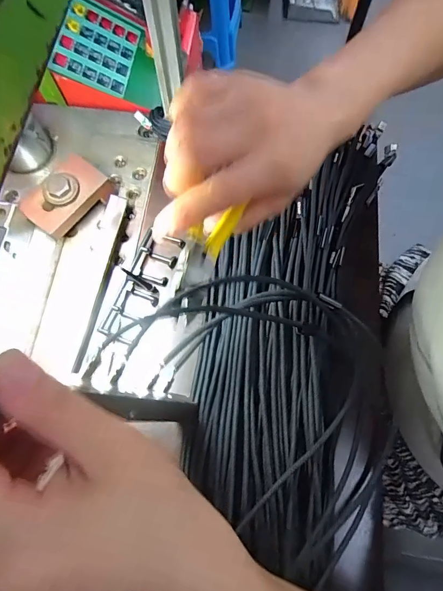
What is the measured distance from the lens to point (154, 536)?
0.445 ft

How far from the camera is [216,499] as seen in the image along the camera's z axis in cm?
24.5

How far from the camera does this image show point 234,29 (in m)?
1.555

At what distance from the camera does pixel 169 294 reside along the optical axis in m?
0.326

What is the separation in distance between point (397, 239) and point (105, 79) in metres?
0.438

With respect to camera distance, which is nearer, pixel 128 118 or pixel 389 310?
pixel 128 118

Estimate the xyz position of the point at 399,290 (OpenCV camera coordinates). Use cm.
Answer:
(22.6, -0.6, 44.5)

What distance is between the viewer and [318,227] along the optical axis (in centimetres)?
30.6

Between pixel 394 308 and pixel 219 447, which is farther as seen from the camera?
pixel 394 308

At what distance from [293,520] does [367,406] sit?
117 millimetres

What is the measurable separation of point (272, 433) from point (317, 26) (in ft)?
6.371

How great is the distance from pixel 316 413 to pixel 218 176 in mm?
186

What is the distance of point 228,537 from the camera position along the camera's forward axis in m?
0.157

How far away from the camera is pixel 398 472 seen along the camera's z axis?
1.344ft

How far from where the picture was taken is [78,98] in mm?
416

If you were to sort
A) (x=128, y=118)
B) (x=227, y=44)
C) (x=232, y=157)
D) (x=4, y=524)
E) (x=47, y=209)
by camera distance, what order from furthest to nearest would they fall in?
1. (x=227, y=44)
2. (x=128, y=118)
3. (x=47, y=209)
4. (x=232, y=157)
5. (x=4, y=524)

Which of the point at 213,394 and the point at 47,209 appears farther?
the point at 47,209

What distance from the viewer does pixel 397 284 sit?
450mm

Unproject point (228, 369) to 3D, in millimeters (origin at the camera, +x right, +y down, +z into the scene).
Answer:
(6, 60, 284)

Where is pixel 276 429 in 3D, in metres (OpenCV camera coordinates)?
(0.042, 0.102, 0.265)

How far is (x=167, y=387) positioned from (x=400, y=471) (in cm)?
33.0

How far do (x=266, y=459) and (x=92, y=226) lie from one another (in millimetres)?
262

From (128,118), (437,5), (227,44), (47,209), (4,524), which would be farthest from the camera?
(227,44)
